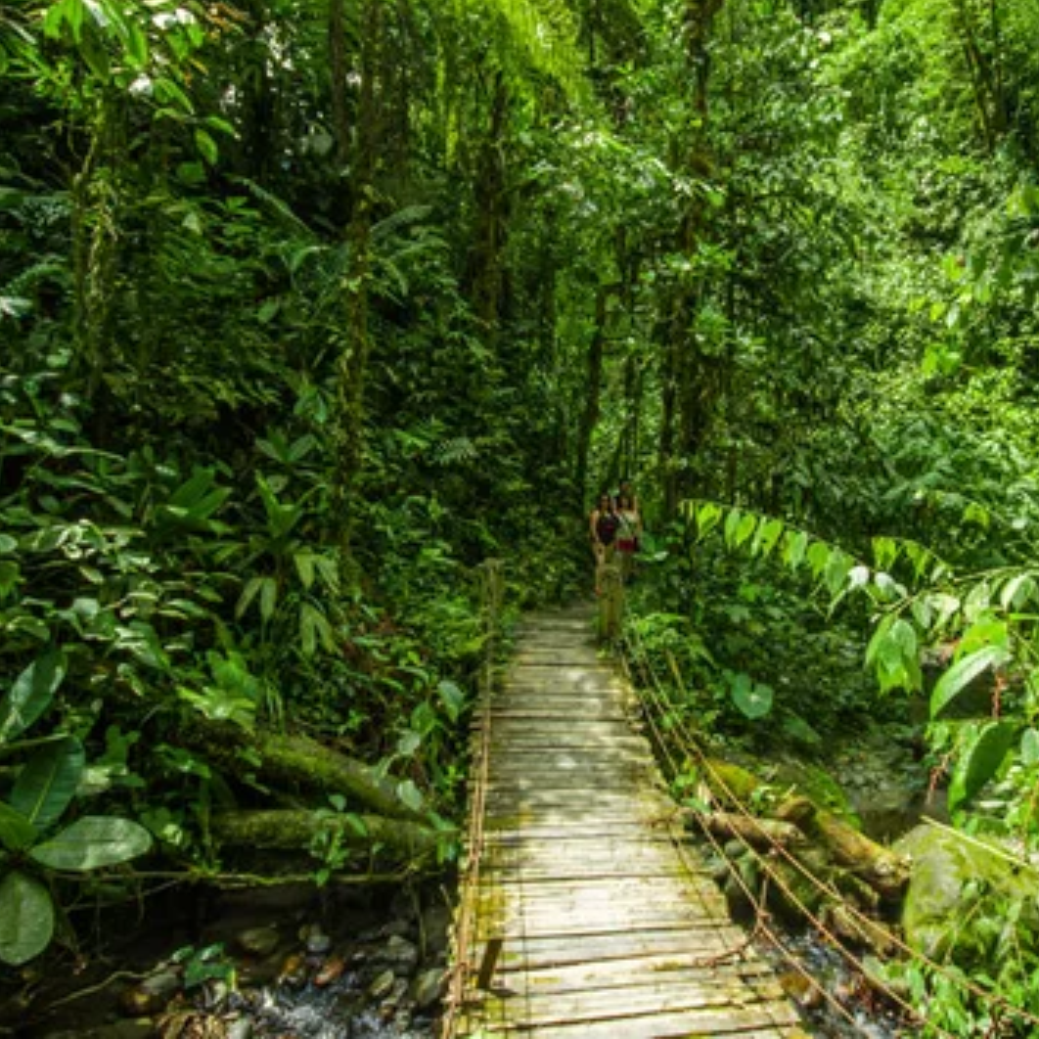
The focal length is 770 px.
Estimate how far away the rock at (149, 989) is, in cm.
347.9
